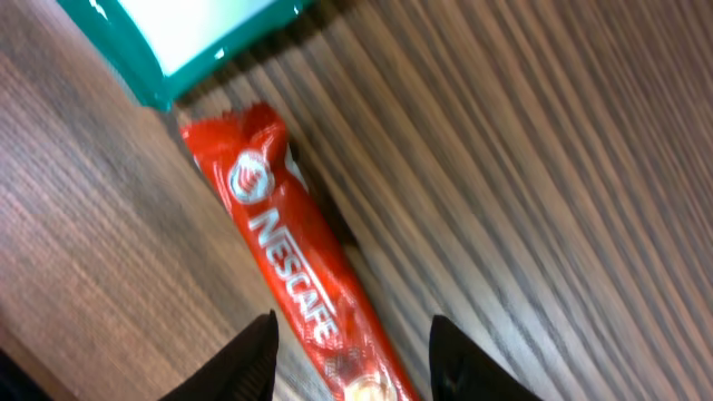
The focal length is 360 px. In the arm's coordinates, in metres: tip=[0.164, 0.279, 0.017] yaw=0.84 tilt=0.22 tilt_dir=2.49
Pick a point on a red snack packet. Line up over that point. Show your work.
Red snack packet: pixel (236, 143)
Going straight down, the gripper lands at: (353, 294)
Offset right in the image ~ -0.035 m
Offset up in the image ~ 0.048 m
Image right, in the arm's axes = (cos(yaw), sin(yaw)) = (cos(0.84), sin(0.84)) = (0.667, 0.745)
Image up, in the arm's axes = (-sin(yaw), cos(yaw)) = (-0.745, 0.667)
Move = offset right * image right + offset up * image up = -0.035 * (0.667, 0.745) + 0.048 * (-0.745, 0.667) = (-0.059, 0.006) m
New position = tip + move = (0.164, 0.279) + (-0.059, 0.006) = (0.105, 0.285) m
Distance to move = sqrt((-0.059)**2 + 0.006**2) = 0.059 m
Already lined up (within 0.02 m)? 0.059 >= 0.02, so no
